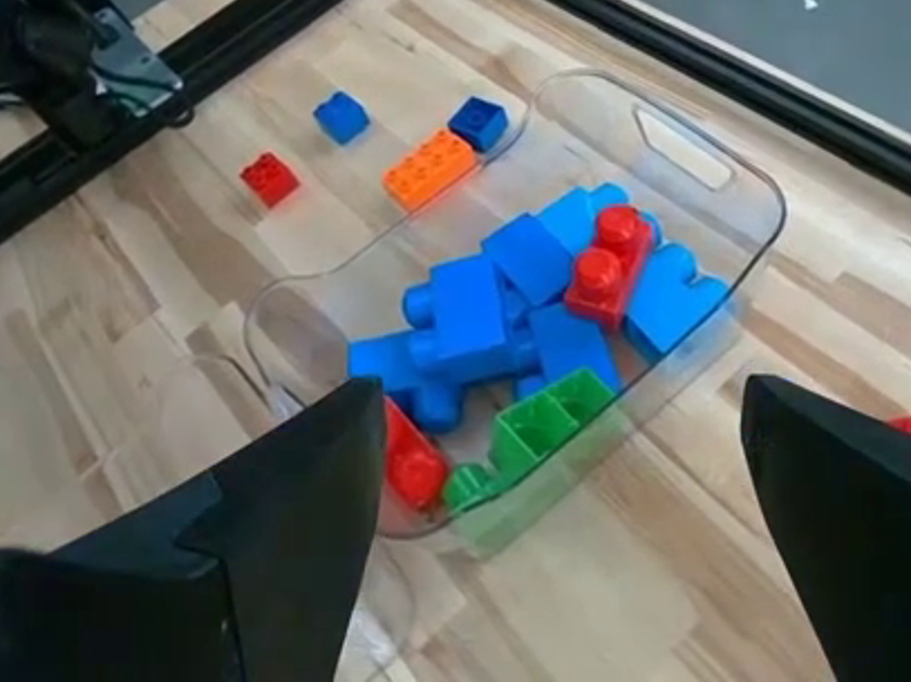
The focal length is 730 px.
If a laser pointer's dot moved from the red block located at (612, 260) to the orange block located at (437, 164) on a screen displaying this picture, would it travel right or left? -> left
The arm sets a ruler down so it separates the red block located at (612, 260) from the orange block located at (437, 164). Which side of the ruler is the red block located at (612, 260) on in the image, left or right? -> right
